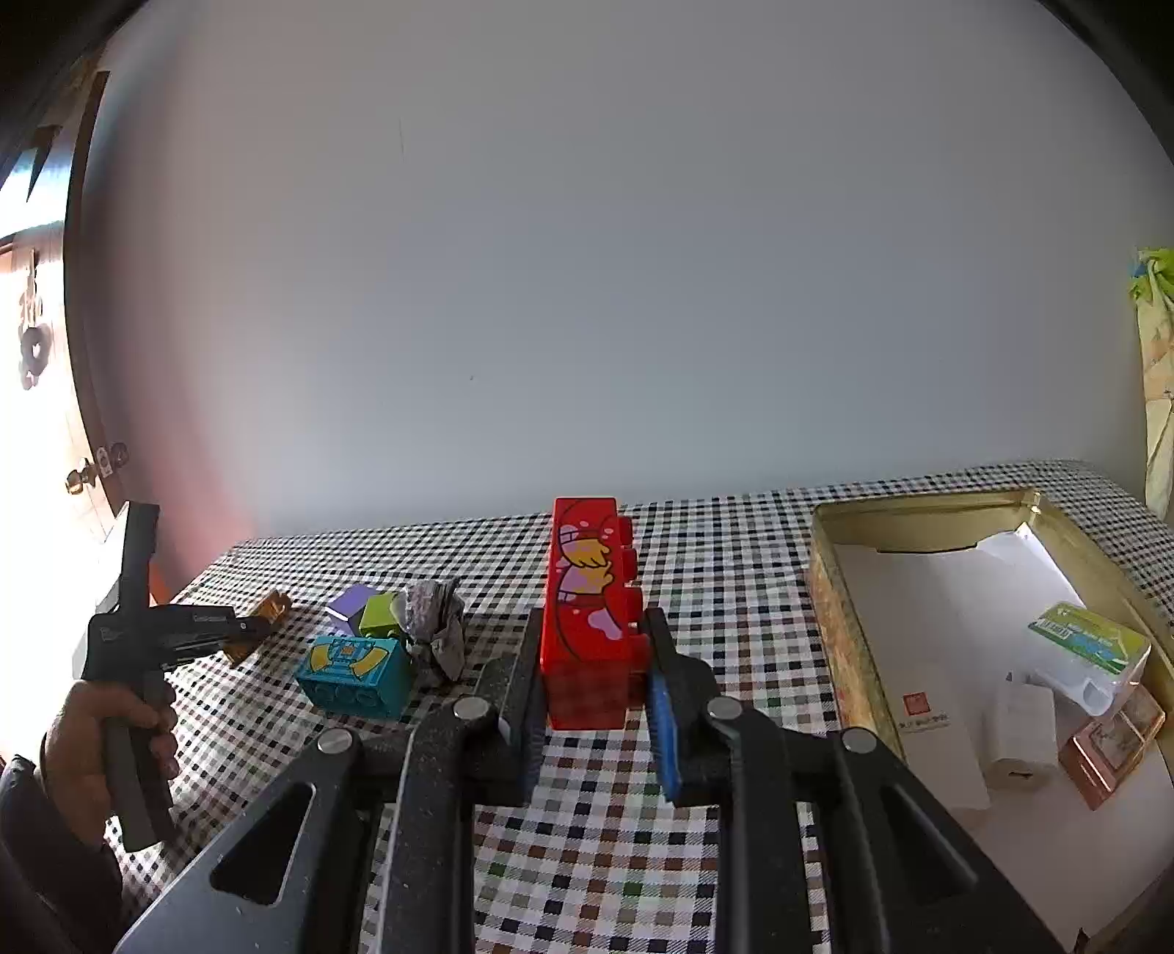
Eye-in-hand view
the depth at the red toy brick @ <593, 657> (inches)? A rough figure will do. Approx. 4 in.
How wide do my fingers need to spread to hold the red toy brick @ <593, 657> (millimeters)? Approx. 25 mm.
